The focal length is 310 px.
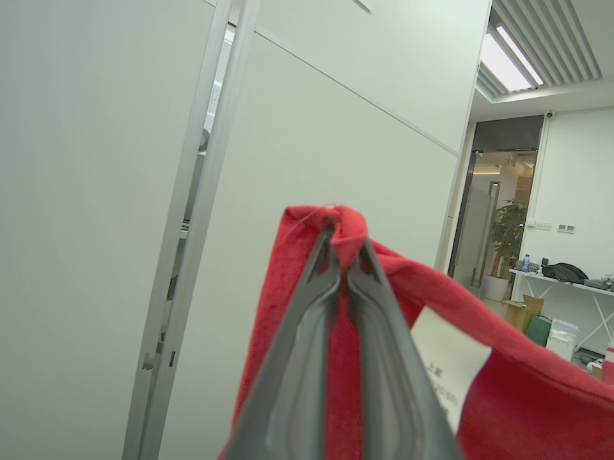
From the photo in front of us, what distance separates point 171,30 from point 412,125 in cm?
76.1

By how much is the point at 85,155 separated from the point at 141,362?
1.373 ft

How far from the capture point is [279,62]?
73.2 centimetres

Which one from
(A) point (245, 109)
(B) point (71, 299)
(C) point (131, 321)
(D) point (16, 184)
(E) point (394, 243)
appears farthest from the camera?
(E) point (394, 243)

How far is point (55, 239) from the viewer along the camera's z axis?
55.7cm

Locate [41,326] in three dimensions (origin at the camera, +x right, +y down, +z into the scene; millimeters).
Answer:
(-460, 168, 561)

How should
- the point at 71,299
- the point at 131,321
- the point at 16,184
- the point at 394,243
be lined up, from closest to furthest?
the point at 16,184, the point at 71,299, the point at 131,321, the point at 394,243

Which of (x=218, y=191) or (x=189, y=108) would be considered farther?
(x=218, y=191)

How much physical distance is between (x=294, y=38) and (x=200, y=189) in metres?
0.430

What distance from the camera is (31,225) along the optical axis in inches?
21.06

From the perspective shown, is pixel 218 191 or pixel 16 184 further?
pixel 218 191

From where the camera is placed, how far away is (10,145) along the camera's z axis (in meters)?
0.503

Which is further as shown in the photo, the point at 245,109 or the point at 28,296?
the point at 245,109

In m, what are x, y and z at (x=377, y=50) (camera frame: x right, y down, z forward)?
(0.209, -0.537, 0.889)

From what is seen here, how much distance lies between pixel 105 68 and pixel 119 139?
4.92 inches

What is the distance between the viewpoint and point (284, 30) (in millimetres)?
721

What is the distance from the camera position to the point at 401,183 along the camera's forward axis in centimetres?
104.6

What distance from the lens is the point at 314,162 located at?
834 mm

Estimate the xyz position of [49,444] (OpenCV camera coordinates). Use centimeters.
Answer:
(-47.3, 39.5, 58.7)

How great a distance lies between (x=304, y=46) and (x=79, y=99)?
49.9cm

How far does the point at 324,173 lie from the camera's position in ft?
2.817

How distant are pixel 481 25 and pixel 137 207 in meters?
1.407

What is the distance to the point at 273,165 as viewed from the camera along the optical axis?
76.8 cm
